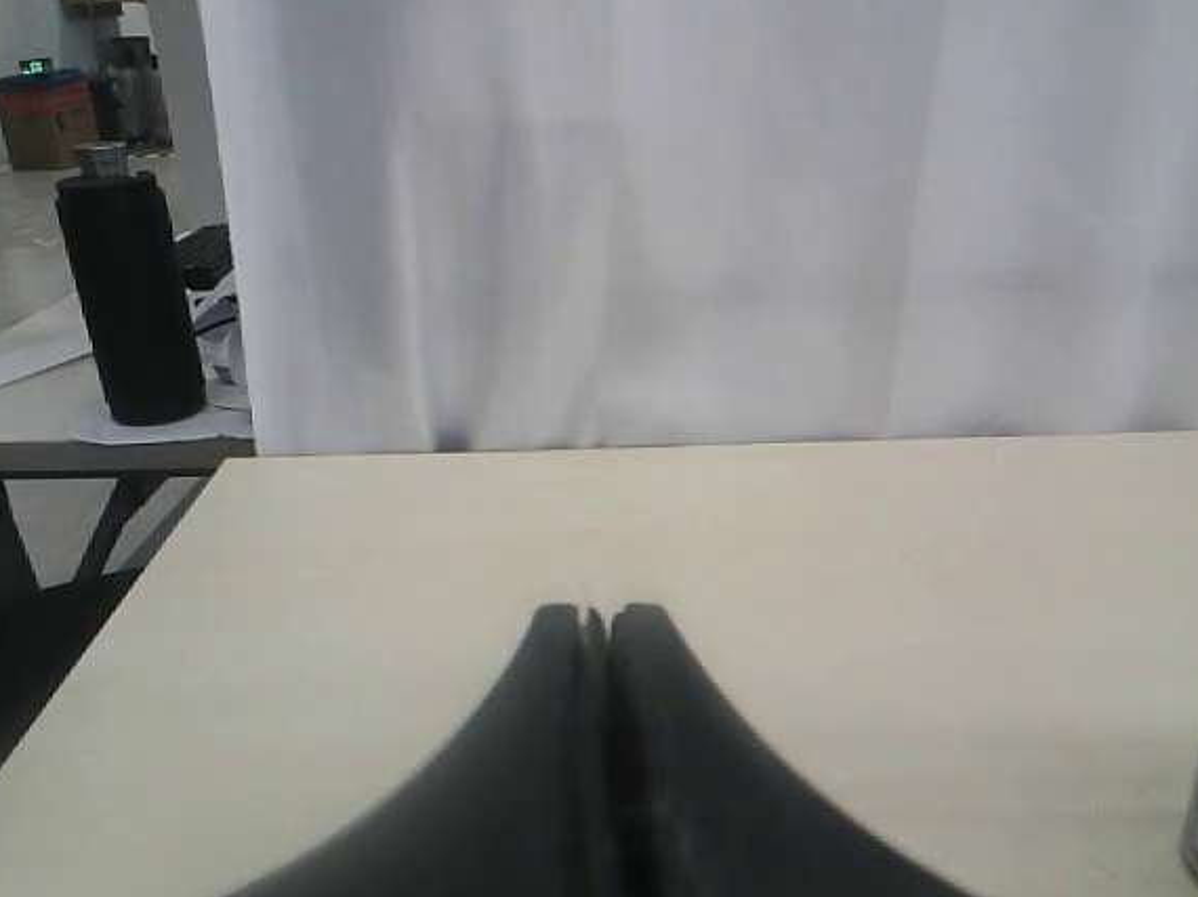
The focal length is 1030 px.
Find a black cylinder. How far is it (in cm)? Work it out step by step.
Pixel: (116, 215)
Edge pixels: (104, 176), (163, 424)
Apparent span = √((163 − 104)² + (424 − 176)²) = 255 px
Actual span ≈ 17.3 cm
Distance from the camera = focal length × actual span / apparent span = 1030 × 17.3 / 255 = 69.9 cm
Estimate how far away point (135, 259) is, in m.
0.71
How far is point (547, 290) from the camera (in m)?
0.64
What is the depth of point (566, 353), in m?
0.66
